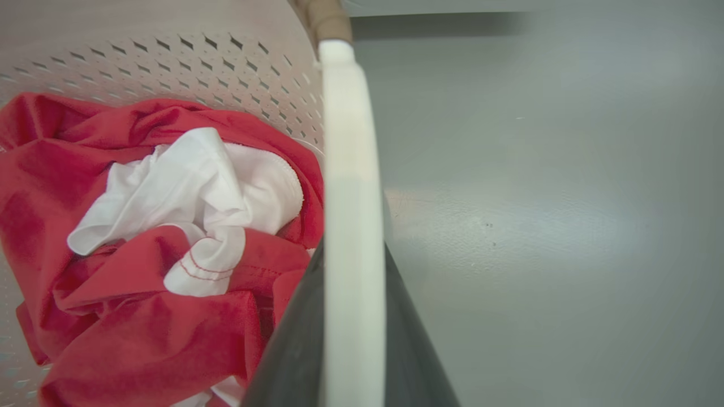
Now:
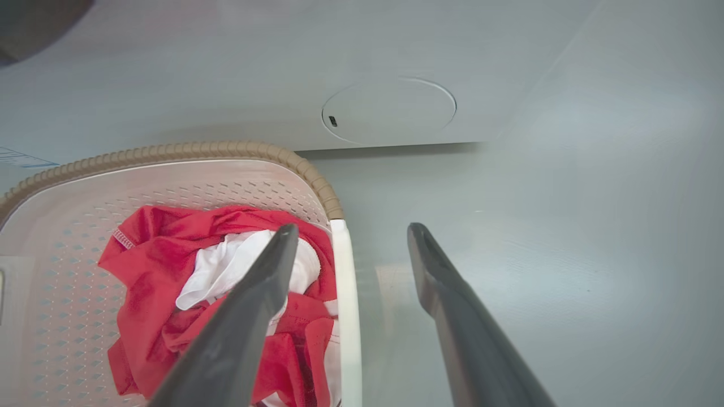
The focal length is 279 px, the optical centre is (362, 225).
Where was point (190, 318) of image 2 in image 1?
[97, 267]
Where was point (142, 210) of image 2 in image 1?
[22, 101]
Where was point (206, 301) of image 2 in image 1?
[121, 240]
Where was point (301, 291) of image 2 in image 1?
[271, 231]
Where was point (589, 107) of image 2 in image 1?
out of view
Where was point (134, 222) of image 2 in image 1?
[8, 118]
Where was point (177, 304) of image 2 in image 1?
[71, 244]
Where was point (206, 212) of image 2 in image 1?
[124, 108]
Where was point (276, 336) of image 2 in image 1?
[230, 295]
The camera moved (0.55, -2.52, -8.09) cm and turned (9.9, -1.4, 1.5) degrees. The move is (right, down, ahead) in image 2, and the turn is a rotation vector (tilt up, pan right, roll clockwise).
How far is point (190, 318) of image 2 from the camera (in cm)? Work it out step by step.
Same point in image 1: (97, 267)
Lens distortion: too large to triangulate
Estimated depth ≈ 21.3 cm
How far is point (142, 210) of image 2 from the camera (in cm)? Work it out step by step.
Same point in image 1: (22, 101)
Lens distortion: too large to triangulate
Estimated depth ≈ 23.4 cm
